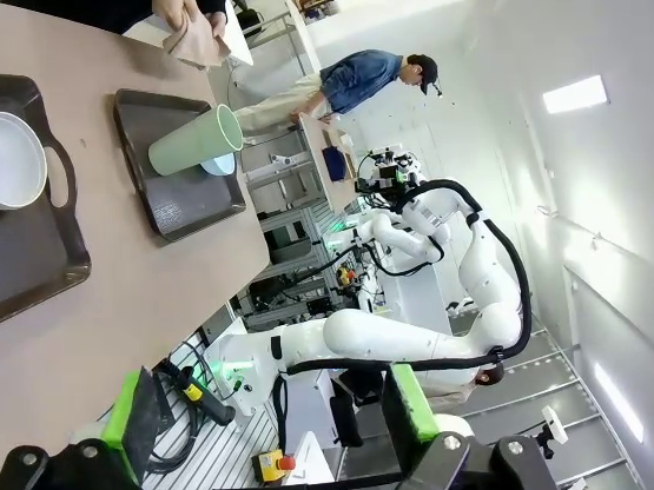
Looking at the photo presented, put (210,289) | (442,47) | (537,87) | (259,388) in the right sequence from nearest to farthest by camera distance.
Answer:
(210,289)
(259,388)
(537,87)
(442,47)

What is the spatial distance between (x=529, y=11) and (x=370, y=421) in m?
3.593

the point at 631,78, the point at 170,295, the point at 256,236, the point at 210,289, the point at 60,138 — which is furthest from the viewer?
the point at 631,78

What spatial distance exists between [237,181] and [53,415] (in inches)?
29.02

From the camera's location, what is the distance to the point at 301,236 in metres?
3.081

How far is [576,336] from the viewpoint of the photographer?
3.262 meters

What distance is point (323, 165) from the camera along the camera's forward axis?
2361 millimetres

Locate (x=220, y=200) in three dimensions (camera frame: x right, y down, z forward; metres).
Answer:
(-0.242, -0.102, 0.955)

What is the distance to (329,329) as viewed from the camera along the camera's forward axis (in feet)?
3.101

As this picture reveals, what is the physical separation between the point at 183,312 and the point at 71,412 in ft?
1.006

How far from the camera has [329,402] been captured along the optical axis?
2402 millimetres

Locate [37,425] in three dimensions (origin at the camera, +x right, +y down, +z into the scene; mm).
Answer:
(-312, 197, 359)

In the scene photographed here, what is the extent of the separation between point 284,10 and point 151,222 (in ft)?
11.963

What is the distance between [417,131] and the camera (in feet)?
15.421

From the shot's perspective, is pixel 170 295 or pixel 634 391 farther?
pixel 634 391

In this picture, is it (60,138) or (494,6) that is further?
(494,6)

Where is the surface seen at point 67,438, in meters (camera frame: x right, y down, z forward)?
(-0.294, 0.222, 0.391)

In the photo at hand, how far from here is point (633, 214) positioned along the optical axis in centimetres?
201.6

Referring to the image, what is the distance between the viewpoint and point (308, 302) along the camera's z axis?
2.525 metres

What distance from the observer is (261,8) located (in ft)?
12.002

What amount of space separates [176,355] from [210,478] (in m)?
0.290

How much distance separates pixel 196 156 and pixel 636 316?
263.3 centimetres

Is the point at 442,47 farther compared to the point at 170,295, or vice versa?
the point at 442,47
